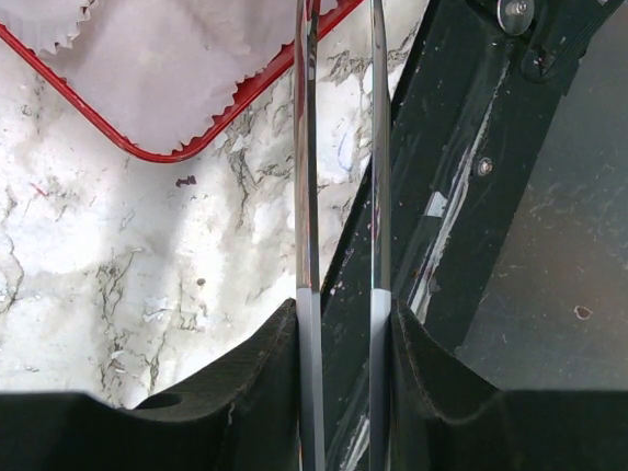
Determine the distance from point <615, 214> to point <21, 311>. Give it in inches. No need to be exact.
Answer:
17 inches
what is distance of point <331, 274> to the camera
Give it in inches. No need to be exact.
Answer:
11 inches
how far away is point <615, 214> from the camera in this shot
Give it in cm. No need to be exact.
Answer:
38 centimetres
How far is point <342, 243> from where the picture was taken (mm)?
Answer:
285 millimetres
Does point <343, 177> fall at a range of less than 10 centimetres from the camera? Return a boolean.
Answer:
false
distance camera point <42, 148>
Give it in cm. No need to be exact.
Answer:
21 centimetres
